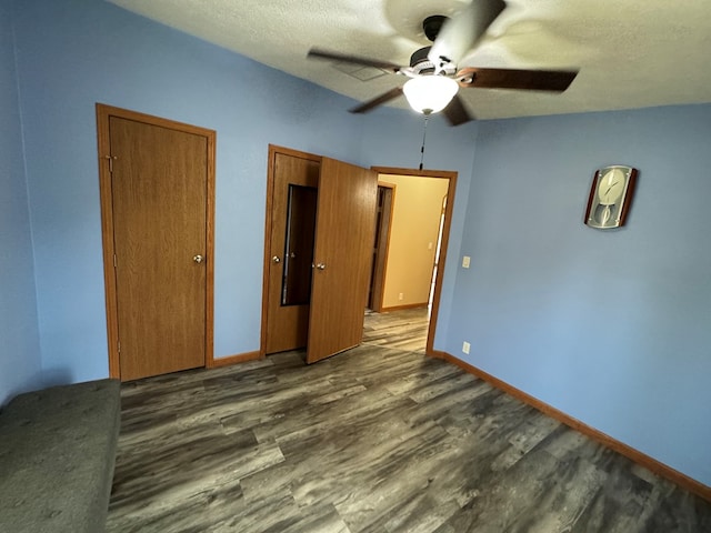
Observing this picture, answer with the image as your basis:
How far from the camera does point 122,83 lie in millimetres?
1938

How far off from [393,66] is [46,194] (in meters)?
2.17

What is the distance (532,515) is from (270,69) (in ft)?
11.5

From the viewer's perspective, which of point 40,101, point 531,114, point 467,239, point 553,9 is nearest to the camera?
point 553,9

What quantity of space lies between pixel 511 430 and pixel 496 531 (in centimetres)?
92

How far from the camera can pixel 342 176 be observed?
9.05 ft

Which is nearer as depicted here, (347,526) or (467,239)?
(347,526)

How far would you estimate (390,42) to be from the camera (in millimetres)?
1811

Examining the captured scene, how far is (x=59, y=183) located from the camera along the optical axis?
1.84 meters

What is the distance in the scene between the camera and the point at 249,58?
2.34m

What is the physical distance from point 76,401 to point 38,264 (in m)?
1.00

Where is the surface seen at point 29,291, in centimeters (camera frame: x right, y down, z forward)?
(-192, 15, 175)

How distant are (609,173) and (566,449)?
2.03 meters

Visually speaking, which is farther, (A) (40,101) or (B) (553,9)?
(A) (40,101)

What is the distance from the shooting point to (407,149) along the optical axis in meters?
3.10

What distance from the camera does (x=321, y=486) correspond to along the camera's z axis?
1.63 m

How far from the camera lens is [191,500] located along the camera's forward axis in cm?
148

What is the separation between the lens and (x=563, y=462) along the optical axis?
2006mm

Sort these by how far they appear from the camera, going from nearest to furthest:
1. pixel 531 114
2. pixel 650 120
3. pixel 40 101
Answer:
pixel 40 101
pixel 650 120
pixel 531 114

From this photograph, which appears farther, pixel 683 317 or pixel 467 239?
pixel 467 239

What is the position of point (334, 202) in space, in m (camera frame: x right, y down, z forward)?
(-0.19, -0.59, 2.75)

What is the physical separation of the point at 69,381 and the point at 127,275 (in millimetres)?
779

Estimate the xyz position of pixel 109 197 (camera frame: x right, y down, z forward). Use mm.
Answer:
(-1657, -468, 2004)
